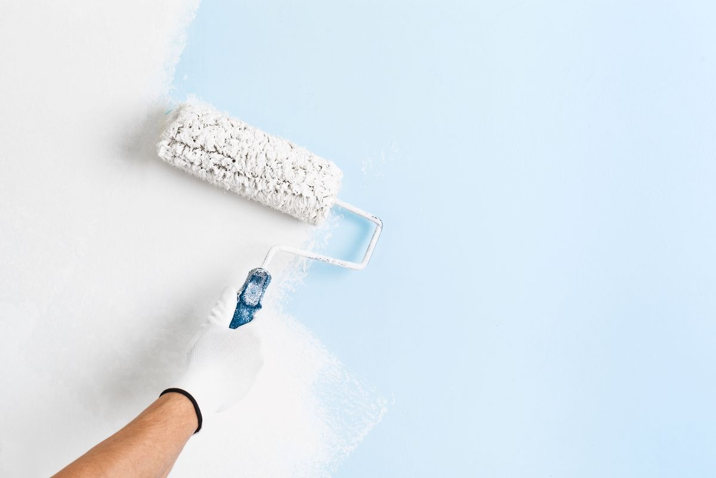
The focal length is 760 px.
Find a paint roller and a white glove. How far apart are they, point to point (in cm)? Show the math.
Paint roller: at (258, 181), depth ≈ 81.9 cm
White glove: at (221, 359), depth ≈ 83.0 cm
Gap across the image ≈ 19.8 cm
Depth gap = 83.0 - 81.9 = 1.1 cm
Straight-line distance = sqrt(gap across the image^2 + depth gap^2) = sqrt(19.8^2 + 1.1^2) = 19.8 cm
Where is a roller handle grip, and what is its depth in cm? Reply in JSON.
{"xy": [250, 297], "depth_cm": 84.2}
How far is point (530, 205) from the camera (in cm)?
89.4
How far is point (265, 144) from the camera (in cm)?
82.1
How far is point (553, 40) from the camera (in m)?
0.89
